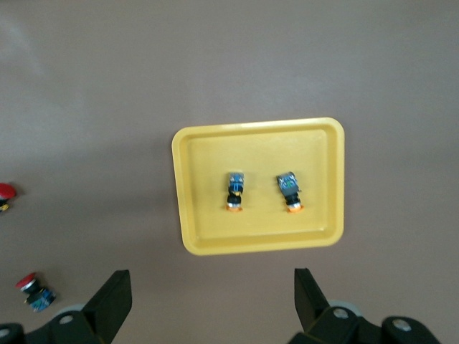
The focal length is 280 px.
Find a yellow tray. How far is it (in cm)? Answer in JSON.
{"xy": [258, 127], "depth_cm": 53.5}
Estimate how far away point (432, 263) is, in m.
0.615
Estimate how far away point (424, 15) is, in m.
0.517
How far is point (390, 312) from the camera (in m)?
0.638
